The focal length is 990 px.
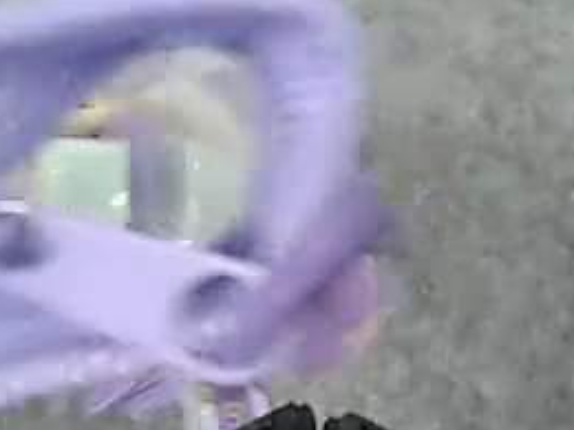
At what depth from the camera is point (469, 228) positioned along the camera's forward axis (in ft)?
1.004

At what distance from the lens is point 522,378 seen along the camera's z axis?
304 millimetres

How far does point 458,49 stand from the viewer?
313 millimetres

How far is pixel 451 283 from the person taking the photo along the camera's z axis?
0.992 feet

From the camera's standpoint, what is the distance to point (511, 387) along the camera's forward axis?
0.303 m

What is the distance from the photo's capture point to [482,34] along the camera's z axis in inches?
12.42

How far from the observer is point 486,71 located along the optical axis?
12.38 inches

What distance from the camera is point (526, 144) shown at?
12.38 inches
